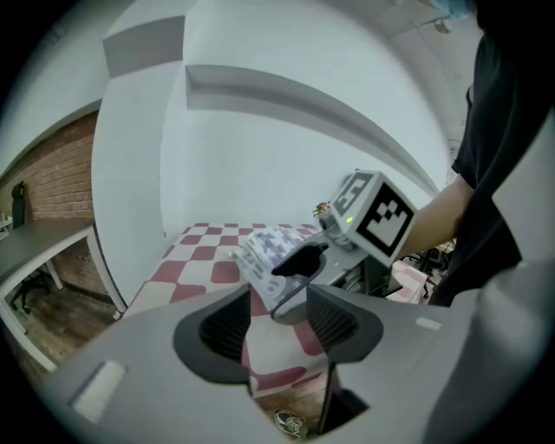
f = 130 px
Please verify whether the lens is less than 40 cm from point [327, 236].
yes
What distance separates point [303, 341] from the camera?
15.0 cm
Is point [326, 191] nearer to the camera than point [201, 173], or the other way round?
point [201, 173]
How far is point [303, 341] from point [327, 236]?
16.0 cm
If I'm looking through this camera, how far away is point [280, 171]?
68.9 cm
